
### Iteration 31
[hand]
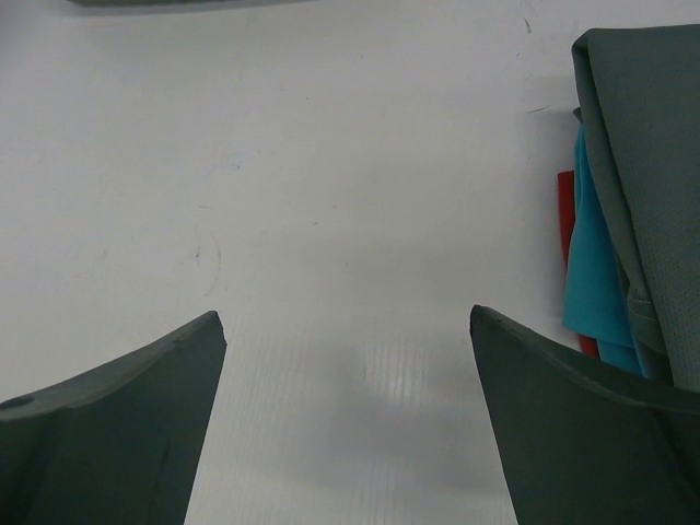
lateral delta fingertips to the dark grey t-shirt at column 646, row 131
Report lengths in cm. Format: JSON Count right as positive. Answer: {"right_cm": 11.7}

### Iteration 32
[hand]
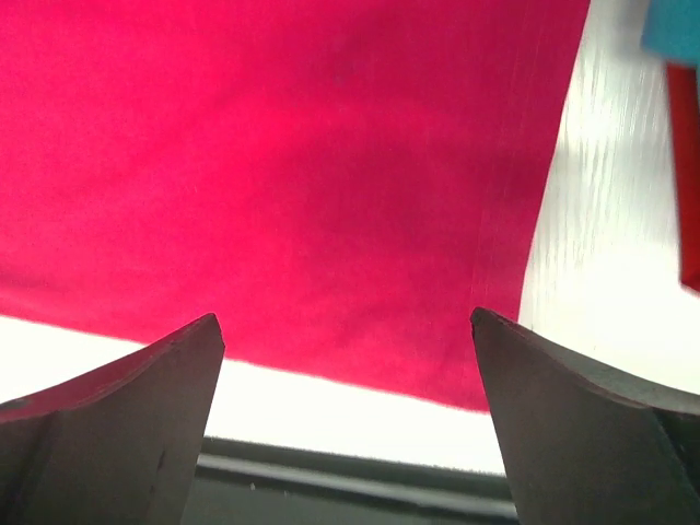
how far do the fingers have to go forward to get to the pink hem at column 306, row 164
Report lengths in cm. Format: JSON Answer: {"value_cm": 8.2}
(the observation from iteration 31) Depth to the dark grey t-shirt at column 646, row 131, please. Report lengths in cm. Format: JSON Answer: {"value_cm": 16.6}
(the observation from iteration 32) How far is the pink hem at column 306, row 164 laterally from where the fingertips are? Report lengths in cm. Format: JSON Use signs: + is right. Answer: {"right_cm": -2.0}
